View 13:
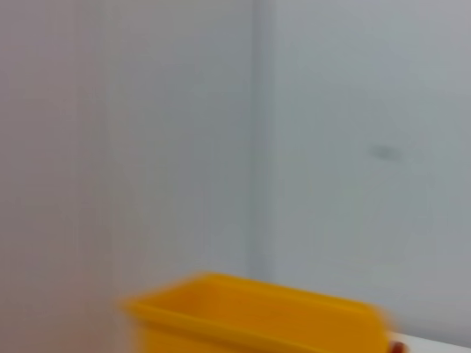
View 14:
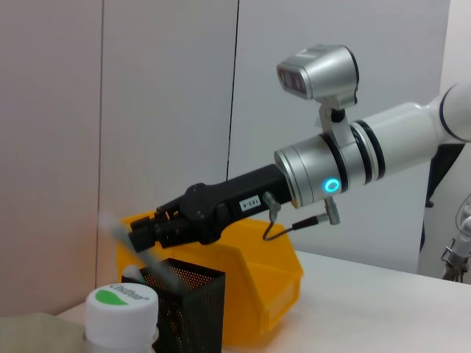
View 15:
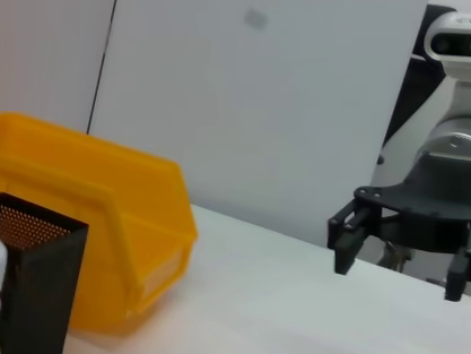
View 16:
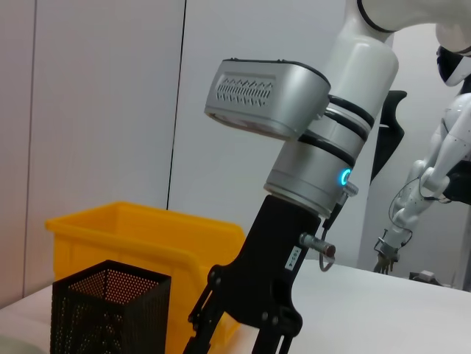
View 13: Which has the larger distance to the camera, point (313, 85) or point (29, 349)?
point (313, 85)
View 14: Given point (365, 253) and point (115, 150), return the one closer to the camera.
point (115, 150)
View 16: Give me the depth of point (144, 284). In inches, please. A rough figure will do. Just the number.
16
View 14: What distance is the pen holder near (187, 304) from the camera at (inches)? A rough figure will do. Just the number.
15
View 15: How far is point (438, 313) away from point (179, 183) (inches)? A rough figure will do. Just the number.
14
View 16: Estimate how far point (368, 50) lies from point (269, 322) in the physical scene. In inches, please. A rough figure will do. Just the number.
9
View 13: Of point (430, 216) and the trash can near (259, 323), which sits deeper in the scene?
point (430, 216)
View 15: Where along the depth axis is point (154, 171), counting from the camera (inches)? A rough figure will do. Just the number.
24
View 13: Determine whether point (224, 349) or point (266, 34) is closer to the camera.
point (224, 349)
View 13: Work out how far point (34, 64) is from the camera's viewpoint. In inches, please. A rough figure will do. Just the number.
17
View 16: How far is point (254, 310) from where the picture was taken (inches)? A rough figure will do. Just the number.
13
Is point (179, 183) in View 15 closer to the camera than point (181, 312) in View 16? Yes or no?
No.
